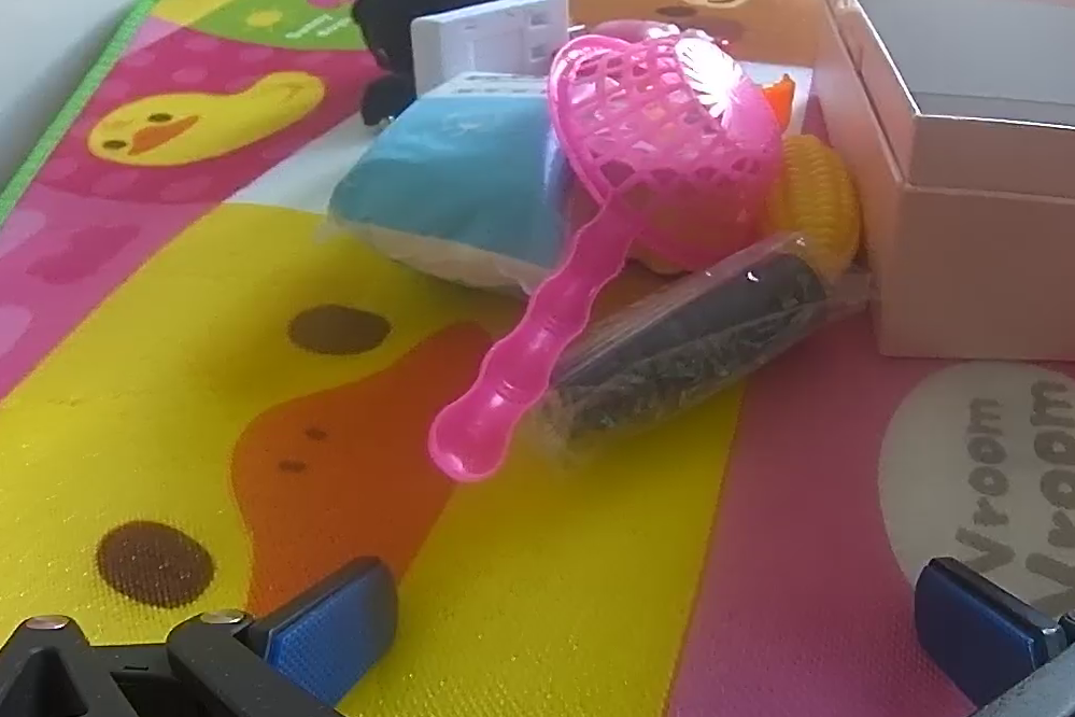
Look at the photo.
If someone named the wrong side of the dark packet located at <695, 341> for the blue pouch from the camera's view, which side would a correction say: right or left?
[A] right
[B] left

[B] left

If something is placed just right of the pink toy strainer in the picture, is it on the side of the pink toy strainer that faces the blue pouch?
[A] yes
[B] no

[B] no

